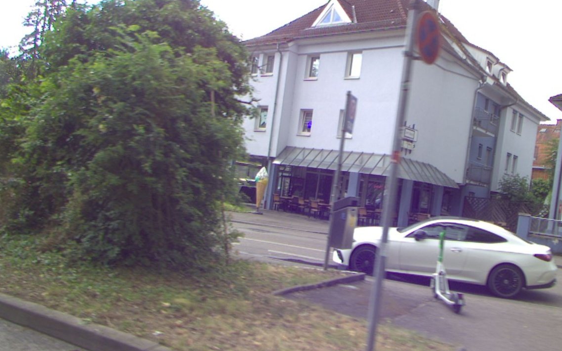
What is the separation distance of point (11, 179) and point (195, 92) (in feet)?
10.00

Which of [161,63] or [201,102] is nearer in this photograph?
[161,63]

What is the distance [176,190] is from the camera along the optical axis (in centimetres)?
622

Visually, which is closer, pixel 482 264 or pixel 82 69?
pixel 82 69

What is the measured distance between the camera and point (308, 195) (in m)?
28.6

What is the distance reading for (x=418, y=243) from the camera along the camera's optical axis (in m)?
9.91

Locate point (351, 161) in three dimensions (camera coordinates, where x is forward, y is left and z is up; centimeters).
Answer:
(2356, -346, 68)

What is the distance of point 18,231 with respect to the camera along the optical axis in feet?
24.5

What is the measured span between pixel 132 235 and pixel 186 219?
83 cm

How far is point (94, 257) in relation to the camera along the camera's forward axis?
6.28m

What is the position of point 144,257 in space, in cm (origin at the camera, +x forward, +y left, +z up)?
(631, 168, -99)

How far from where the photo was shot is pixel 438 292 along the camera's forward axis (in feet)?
23.3

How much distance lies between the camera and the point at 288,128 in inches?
1053

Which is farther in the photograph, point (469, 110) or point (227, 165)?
point (469, 110)

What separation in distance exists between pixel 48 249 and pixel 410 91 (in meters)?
5.09

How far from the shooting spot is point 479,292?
9.82 metres

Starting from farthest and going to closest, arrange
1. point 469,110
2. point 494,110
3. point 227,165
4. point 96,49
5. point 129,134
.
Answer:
point 494,110 > point 469,110 > point 227,165 > point 96,49 > point 129,134

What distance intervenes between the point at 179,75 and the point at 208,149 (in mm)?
972

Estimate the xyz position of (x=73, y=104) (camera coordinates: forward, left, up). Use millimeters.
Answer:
(6287, 2463, 809)

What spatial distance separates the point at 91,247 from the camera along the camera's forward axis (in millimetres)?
6265

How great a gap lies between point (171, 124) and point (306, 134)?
791 inches

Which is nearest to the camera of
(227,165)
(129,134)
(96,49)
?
(129,134)

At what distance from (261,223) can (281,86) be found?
938cm
